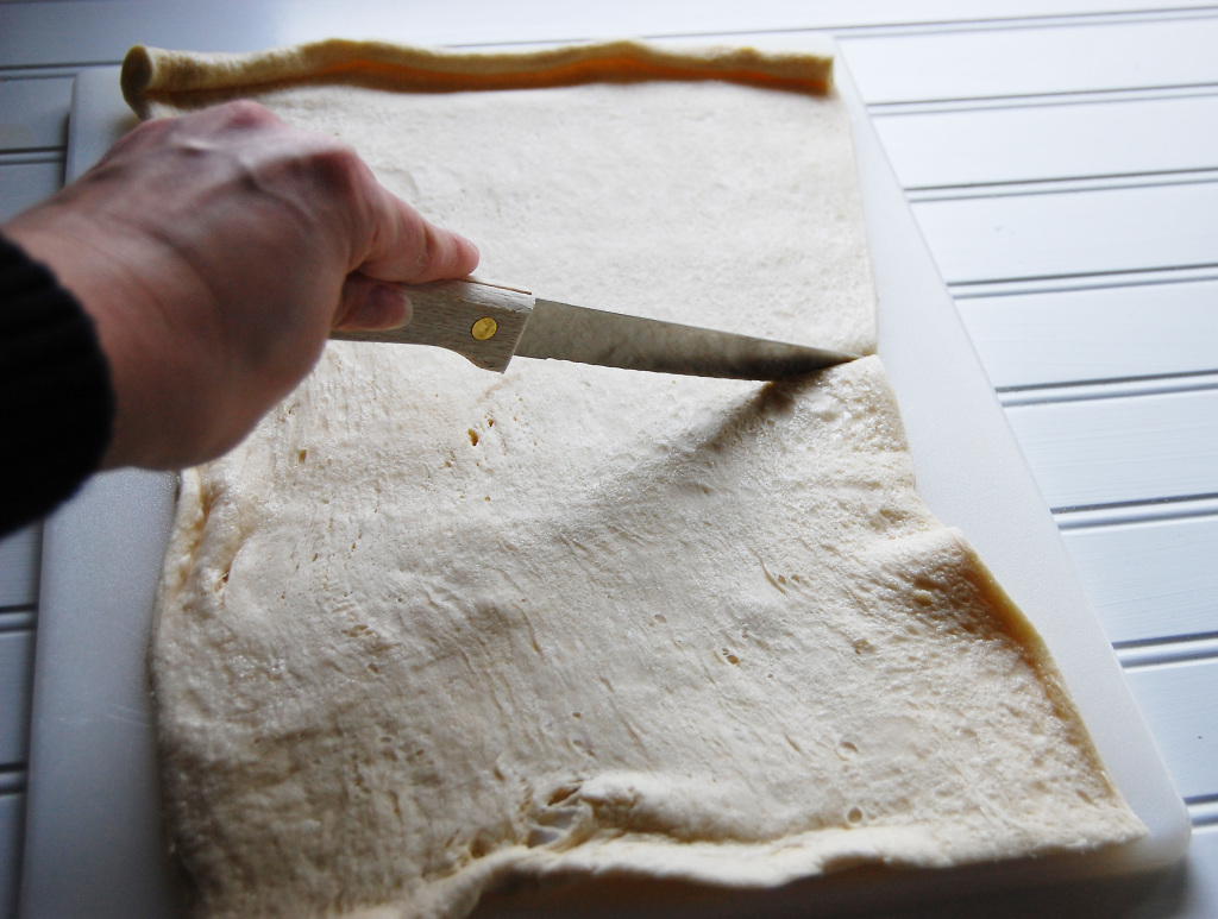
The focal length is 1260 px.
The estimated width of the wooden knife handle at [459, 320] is 2.5 cm.
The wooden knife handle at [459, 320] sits 41.5 cm from the camera.
